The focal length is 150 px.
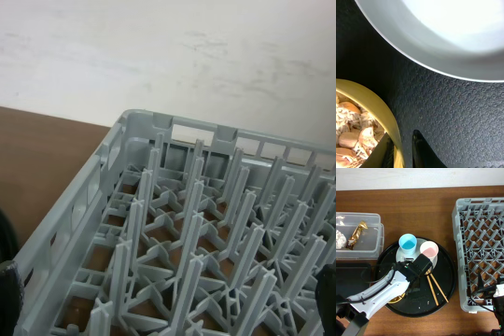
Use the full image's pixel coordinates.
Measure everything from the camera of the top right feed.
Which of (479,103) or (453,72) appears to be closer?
(453,72)

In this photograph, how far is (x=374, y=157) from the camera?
60 mm

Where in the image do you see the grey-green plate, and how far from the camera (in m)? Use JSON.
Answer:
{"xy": [465, 42], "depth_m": 0.109}

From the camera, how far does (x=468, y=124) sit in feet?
0.418

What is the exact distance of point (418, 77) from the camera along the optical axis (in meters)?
0.118

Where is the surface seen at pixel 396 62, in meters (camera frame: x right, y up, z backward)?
(-0.018, 0.017, -0.116)

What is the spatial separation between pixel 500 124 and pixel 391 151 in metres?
0.095

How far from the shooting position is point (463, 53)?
0.108 m

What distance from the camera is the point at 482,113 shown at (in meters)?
0.125

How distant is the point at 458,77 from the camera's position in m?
0.094

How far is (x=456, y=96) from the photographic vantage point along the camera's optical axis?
12.2 centimetres

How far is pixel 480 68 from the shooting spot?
102 mm

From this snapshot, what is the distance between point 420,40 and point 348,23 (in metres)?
0.057

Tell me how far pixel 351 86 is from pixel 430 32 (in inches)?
2.63

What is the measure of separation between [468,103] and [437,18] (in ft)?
0.222

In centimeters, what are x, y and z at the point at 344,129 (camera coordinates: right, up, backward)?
(-5.4, -3.3, -10.4)
